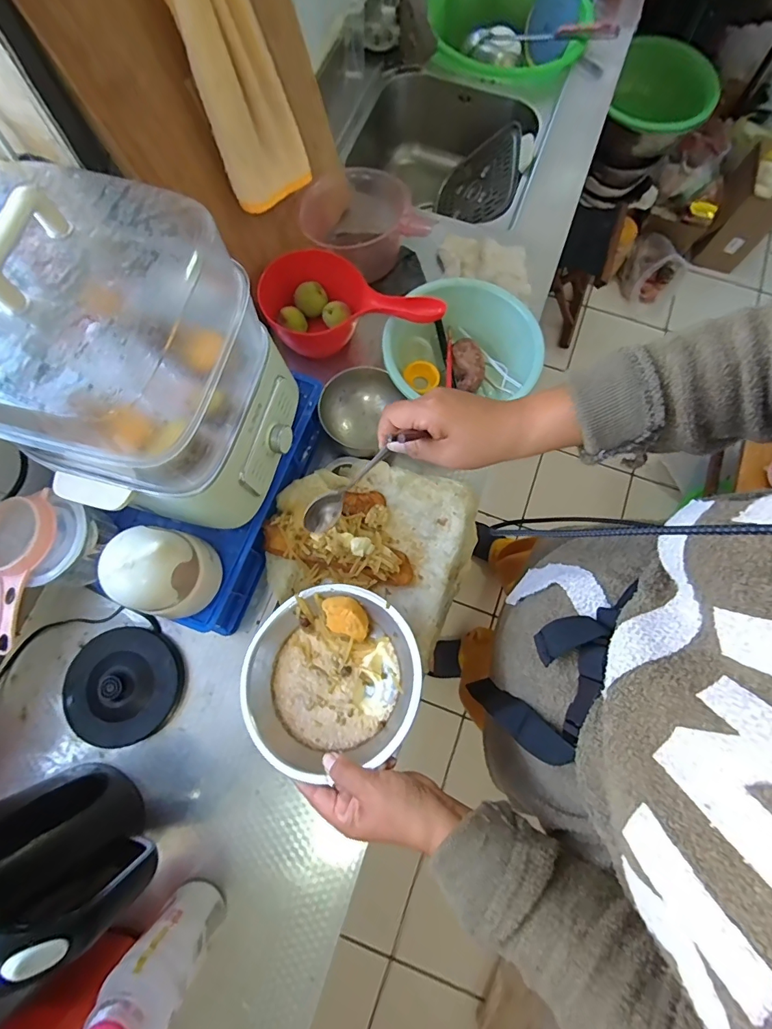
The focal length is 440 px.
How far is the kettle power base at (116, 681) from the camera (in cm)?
55.3
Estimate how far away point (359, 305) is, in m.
0.609
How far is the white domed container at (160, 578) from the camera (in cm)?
47.0
